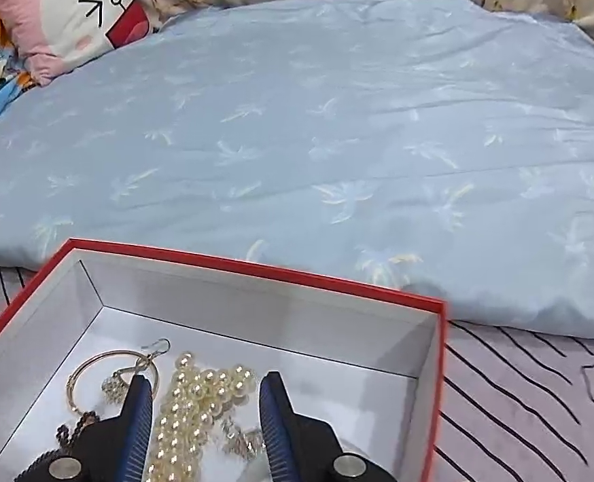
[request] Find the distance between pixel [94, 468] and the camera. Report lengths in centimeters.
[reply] Close to 6.9 centimeters.
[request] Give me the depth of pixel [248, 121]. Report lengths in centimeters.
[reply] Roughly 42.2 centimeters.
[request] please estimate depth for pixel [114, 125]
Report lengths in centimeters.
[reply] The camera is 45.3 centimeters from pixel [114, 125].
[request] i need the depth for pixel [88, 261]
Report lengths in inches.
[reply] 9.9 inches or so.
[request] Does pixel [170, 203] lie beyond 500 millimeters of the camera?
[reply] Nope.
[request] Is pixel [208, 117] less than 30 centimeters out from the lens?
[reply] Nope.
